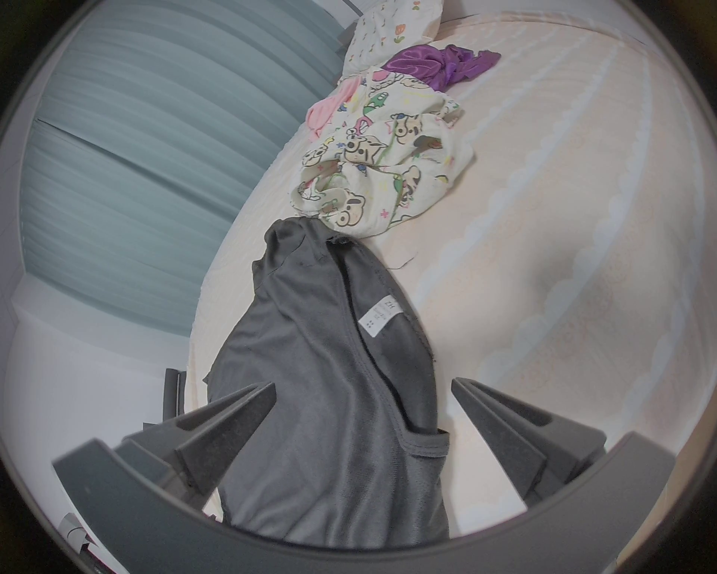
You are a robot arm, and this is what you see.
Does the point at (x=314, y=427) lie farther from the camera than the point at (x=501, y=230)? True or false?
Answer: True
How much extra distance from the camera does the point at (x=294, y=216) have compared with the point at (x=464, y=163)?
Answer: 21.9 cm
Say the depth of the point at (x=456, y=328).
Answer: 11.8 cm
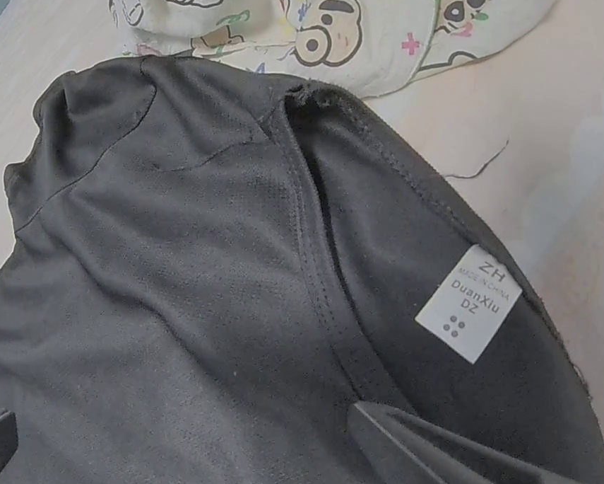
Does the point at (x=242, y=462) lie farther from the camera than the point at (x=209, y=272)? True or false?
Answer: False
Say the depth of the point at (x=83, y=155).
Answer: 21.5 cm
